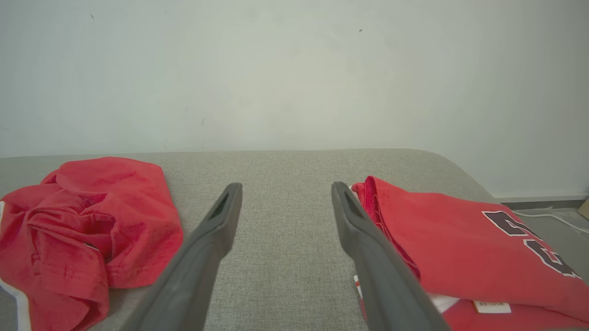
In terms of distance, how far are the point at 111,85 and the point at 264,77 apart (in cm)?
36.0

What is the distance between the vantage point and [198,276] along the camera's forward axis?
0.210 ft

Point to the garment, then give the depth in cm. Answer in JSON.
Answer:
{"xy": [82, 230], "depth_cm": 17.8}

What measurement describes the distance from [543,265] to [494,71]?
0.500 m

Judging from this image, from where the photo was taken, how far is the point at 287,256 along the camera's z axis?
22.2cm

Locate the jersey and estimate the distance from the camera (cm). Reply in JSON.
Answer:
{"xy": [460, 248], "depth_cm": 19.7}

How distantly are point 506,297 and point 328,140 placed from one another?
461 mm

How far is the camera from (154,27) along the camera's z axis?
1.483ft

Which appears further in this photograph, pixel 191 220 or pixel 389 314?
pixel 191 220

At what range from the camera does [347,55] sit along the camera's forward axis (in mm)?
483

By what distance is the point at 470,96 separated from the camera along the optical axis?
0.531 m

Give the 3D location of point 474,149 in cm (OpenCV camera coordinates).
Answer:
(49.7, -4.2, 60.7)

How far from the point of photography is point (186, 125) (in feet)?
1.856

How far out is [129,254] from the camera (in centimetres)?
18.8

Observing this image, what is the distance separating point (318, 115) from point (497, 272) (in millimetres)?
442

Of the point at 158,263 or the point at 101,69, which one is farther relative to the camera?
the point at 101,69

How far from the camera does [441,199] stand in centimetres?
26.2

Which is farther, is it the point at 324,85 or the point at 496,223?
the point at 324,85

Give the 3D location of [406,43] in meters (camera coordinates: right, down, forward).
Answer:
(0.238, -0.257, 0.471)
